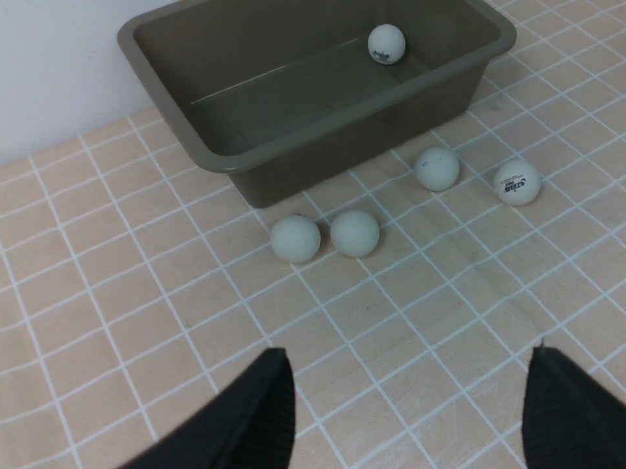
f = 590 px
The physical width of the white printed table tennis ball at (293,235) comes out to 1.5in.
